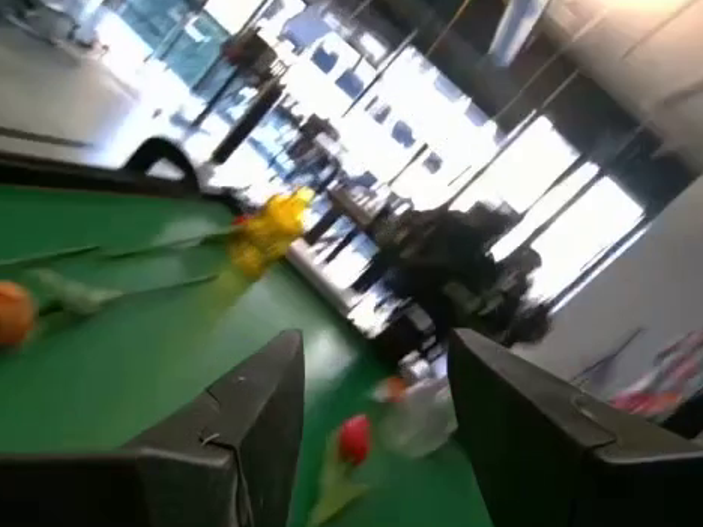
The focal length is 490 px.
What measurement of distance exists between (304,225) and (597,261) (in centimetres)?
412.3

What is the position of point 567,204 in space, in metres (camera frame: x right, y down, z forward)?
(1.820, -0.495, 4.190)

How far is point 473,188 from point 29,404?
425.5 centimetres

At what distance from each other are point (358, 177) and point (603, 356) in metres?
2.511

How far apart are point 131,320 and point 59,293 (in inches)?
3.29

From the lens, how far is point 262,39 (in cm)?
412.5

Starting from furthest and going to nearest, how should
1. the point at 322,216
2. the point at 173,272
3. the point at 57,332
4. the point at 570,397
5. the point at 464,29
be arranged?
the point at 464,29
the point at 322,216
the point at 173,272
the point at 57,332
the point at 570,397

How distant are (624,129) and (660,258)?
109.3cm

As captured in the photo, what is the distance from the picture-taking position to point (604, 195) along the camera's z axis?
163.89 inches

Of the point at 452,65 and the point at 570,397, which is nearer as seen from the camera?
the point at 570,397

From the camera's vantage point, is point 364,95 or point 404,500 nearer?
point 404,500

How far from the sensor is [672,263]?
156.20 inches

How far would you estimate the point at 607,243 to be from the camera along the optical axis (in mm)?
4185

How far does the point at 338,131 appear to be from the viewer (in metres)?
4.226

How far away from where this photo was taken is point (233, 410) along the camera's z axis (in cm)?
6.6

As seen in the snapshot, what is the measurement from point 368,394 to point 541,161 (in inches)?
158.55

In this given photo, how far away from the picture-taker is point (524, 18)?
3.298 meters

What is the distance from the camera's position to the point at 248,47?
162.62 inches

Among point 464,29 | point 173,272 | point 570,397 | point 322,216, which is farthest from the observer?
point 464,29

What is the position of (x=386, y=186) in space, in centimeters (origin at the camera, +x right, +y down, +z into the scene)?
(30.2, -66.9, 428.8)

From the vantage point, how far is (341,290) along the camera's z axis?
857mm

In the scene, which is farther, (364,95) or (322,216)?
(364,95)

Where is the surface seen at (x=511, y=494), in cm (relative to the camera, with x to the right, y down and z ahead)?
(2.5, 3.6, 7.7)
